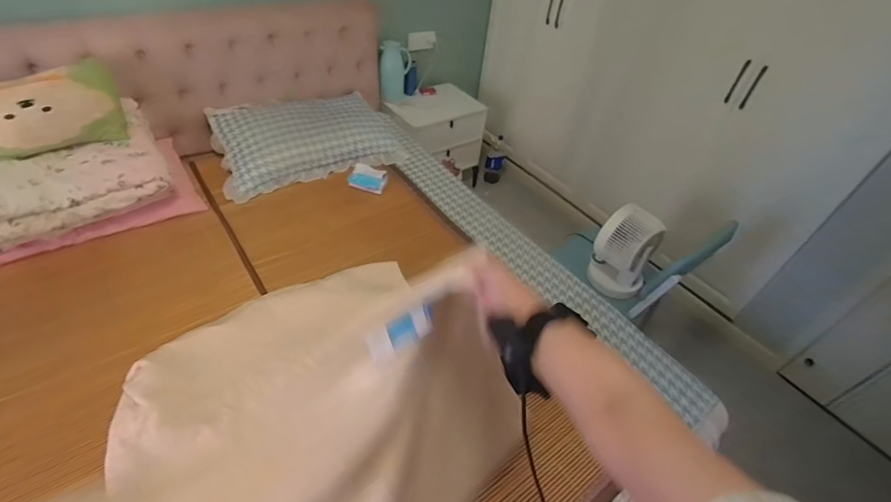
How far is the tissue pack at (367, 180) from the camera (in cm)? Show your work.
Opposite edges: (350, 173), (385, 184)
Actual span ≈ 16.5 cm
Span in the image = √((385 - 350)² + (184 - 173)²) = 37 px
Focal length ≈ 420 px
Distance from the camera = focal length × actual span / span in the image = 420 × 16.5 / 37 = 187.3 cm
